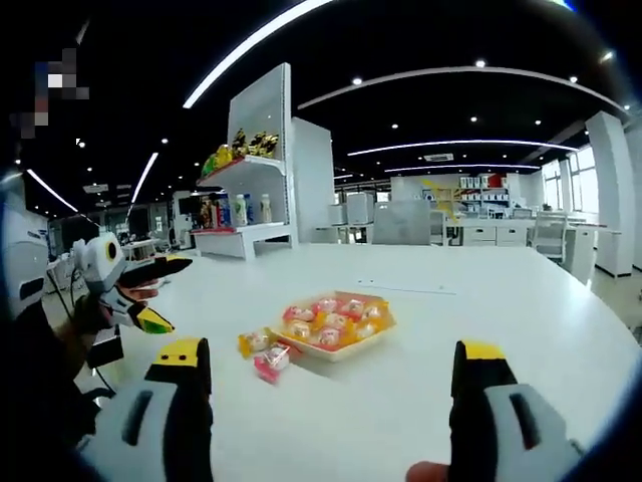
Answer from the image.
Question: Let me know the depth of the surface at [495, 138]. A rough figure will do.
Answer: 337 cm.

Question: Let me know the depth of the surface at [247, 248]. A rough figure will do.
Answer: 100 cm.

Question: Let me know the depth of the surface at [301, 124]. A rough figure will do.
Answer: 301 cm.

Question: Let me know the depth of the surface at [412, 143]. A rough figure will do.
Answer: 454 cm.

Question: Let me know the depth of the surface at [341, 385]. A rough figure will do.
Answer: 22 cm.

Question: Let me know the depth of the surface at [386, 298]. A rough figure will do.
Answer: 47 cm.

